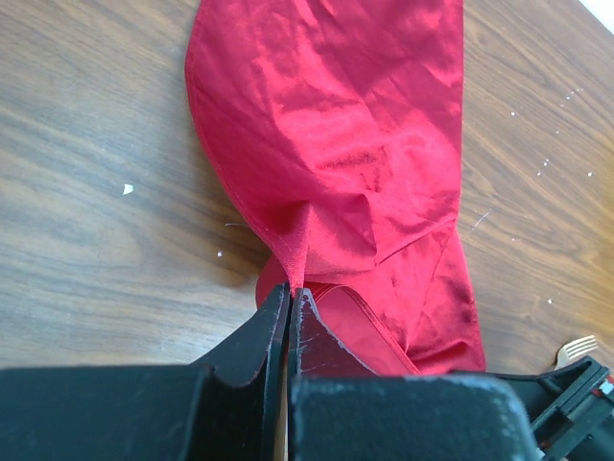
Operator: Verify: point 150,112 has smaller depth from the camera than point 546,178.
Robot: Yes
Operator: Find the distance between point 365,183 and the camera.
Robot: 366 mm
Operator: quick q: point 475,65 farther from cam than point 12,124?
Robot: Yes
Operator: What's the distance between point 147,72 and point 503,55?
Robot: 412 mm
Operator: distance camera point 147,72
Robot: 297 mm
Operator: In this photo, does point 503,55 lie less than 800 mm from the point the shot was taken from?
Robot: Yes
